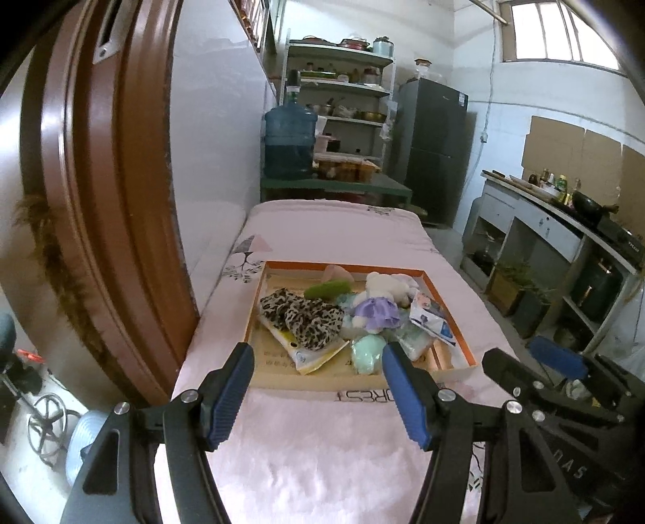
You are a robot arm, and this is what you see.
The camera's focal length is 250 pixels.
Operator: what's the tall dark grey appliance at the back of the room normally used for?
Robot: it's used for keeping food and drinks cold.
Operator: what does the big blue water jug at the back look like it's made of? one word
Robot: plastic
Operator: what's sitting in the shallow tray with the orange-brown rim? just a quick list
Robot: a leopard-print cloth, a soft toy in purple, some packets, a green fuzzy item and other small bits
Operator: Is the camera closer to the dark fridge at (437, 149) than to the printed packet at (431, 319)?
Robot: No
